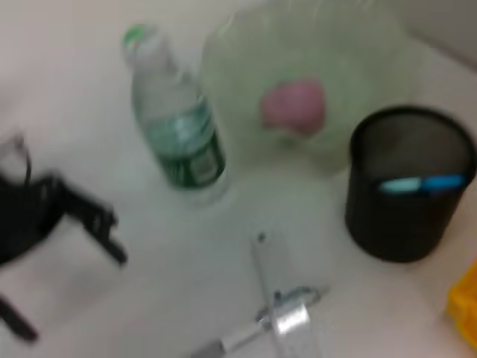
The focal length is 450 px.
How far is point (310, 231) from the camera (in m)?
0.394
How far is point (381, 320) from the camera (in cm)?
34.5
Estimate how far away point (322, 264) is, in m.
0.376
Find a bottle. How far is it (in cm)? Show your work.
Pixel: (173, 112)
Edges: (141, 129), (204, 97)
Size in pixels = sqrt((204 - 141)^2 + (129 - 97)^2) = 71 px
Actual size ≈ 5.4 cm
Distance from the camera = focal length * actual size / size in pixels = 450 * 5.4 / 71 = 34.2 cm
